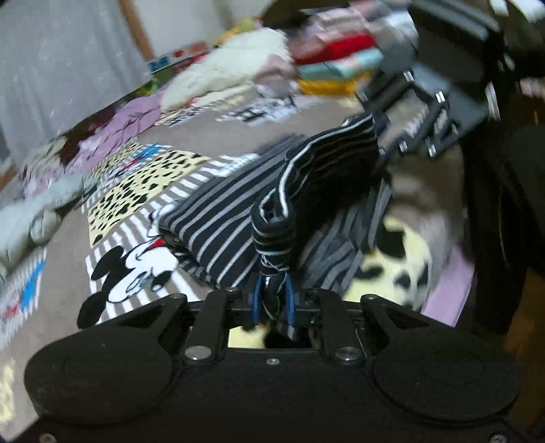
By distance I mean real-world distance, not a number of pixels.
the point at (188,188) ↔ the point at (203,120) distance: 498 mm
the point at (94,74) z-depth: 1149 mm
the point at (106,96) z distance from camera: 1278 mm
